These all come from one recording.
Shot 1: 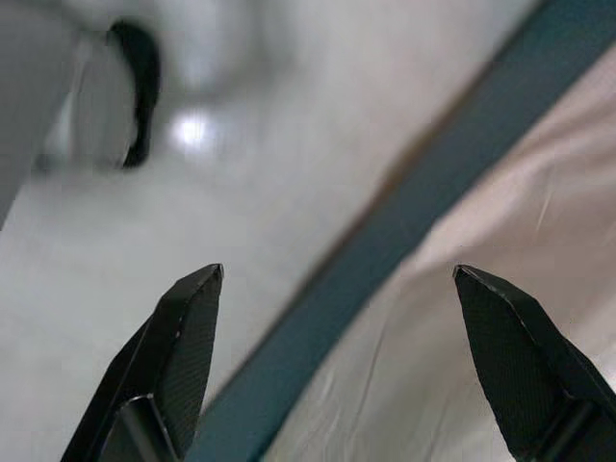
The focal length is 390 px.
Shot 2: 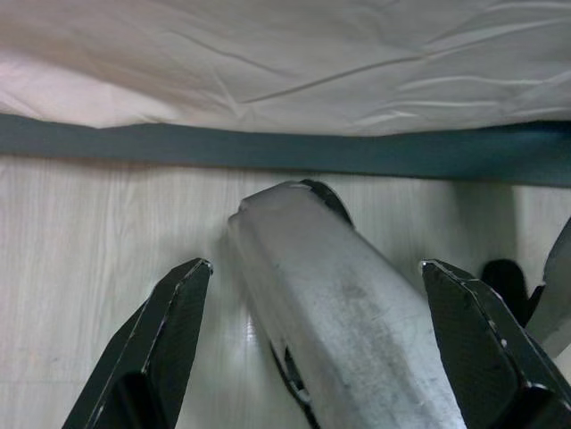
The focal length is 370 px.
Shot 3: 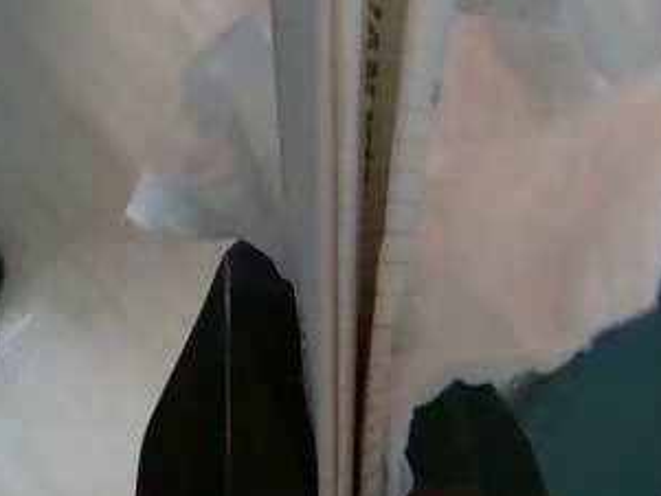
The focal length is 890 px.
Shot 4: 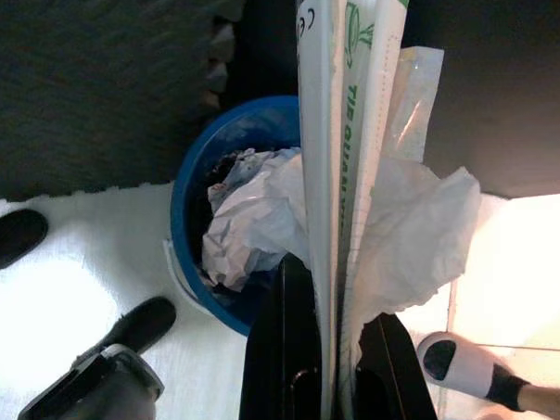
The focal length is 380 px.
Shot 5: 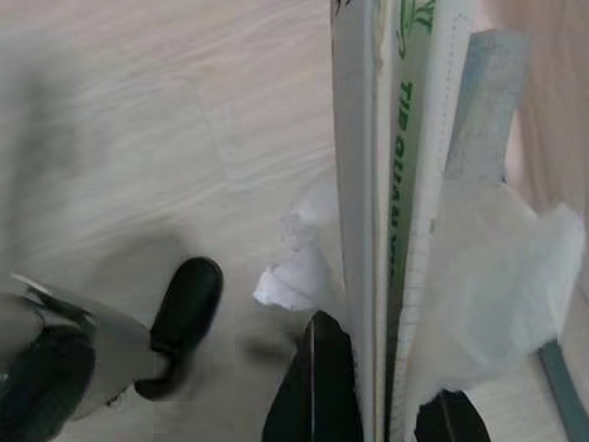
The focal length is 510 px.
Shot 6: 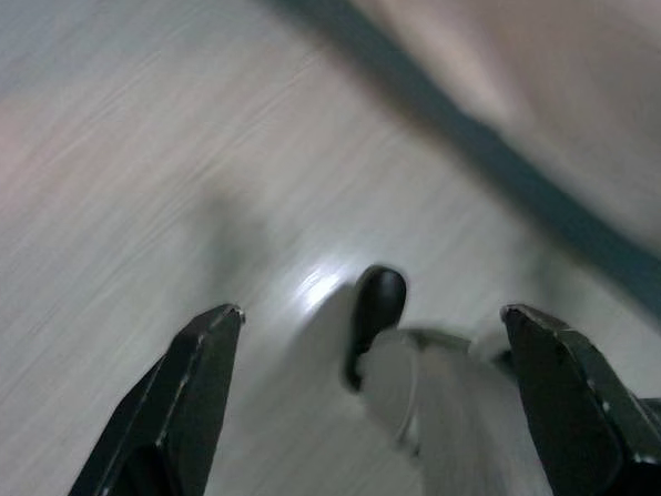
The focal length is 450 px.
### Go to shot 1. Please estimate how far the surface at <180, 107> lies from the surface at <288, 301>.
about 40 cm

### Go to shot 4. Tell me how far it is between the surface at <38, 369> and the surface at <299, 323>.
about 68 cm

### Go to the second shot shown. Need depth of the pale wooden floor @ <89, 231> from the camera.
about 51 cm

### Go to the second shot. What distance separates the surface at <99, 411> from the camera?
about 6 cm

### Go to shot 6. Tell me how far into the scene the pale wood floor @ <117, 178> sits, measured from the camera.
about 69 cm

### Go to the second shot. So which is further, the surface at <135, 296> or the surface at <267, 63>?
the surface at <135, 296>

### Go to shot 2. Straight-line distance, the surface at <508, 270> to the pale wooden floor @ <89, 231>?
about 62 cm

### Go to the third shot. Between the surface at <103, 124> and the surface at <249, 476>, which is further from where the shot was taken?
the surface at <103, 124>

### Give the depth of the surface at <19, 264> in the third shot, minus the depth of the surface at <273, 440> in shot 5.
56 cm

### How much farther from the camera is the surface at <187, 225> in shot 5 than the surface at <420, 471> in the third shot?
61 cm

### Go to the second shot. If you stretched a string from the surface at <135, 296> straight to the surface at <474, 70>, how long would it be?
about 47 cm

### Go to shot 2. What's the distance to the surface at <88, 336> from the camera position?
about 49 cm

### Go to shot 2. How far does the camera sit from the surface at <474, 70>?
about 25 cm

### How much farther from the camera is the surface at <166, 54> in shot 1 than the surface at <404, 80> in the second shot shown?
30 cm

